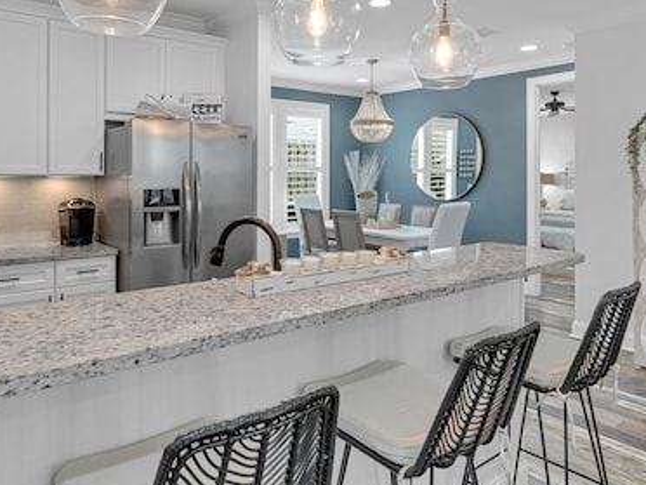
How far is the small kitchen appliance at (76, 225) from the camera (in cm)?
347.7
